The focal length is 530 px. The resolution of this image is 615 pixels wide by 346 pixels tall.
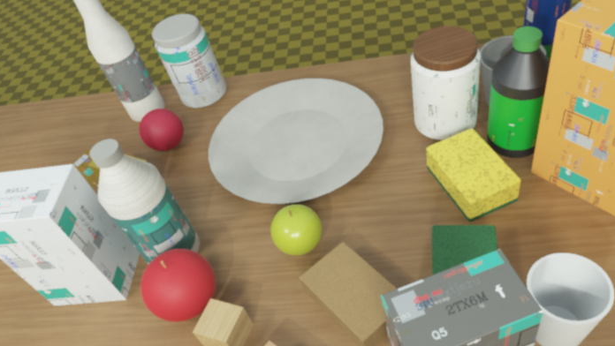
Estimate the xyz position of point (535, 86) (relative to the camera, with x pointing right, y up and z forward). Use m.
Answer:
(0.259, 0.099, 0.591)

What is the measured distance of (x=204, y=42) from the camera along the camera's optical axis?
2.672 ft

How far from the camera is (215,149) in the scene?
773mm

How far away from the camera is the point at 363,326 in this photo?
529 mm

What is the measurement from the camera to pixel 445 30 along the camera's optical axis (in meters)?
0.668

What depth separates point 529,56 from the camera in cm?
58.4

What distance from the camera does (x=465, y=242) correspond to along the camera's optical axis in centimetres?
57.2

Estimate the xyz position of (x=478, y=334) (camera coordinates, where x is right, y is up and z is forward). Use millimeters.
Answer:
(117, -111, 355)

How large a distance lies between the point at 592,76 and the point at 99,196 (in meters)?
0.522

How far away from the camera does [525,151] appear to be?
2.182 feet

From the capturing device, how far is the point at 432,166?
26.33 inches

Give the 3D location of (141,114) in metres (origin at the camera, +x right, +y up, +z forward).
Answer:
(-0.268, 0.095, 0.873)

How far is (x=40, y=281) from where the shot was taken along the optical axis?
62.1 centimetres
